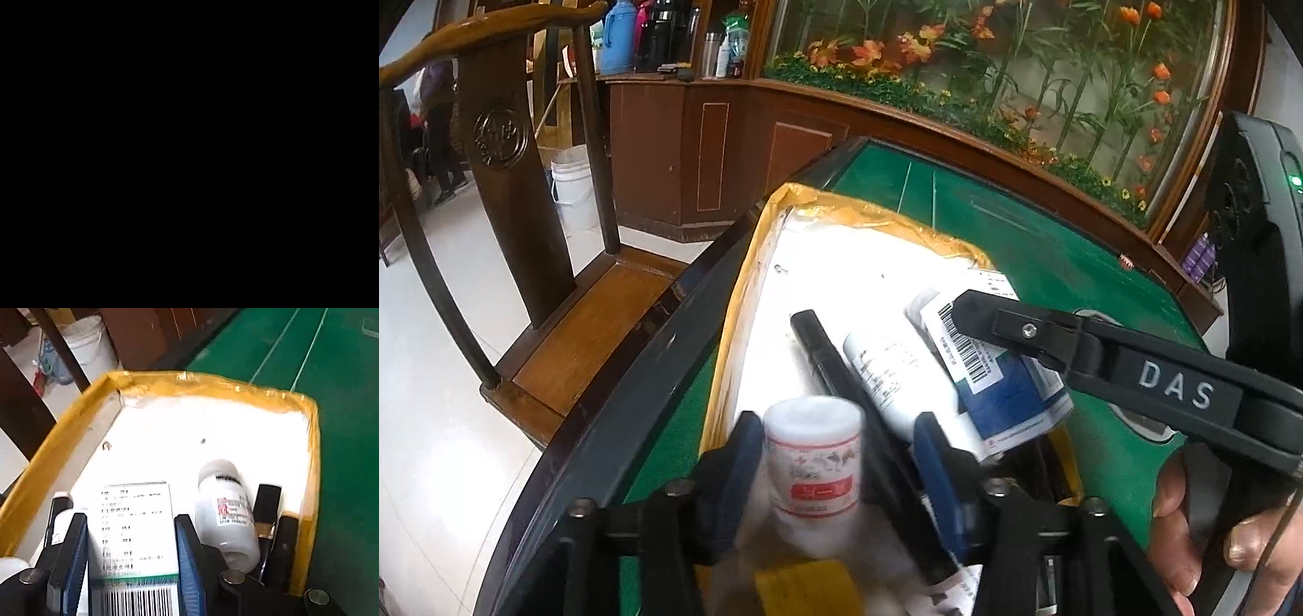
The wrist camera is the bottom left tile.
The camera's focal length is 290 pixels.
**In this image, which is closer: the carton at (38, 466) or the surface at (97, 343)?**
carton at (38, 466)

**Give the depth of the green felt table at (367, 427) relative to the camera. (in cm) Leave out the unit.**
23.3

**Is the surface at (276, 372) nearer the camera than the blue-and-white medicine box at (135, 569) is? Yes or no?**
no

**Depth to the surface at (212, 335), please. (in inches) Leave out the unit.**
14.7

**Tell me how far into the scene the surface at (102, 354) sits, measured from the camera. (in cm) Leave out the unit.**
195.2

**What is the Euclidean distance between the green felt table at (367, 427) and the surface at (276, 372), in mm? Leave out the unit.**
119

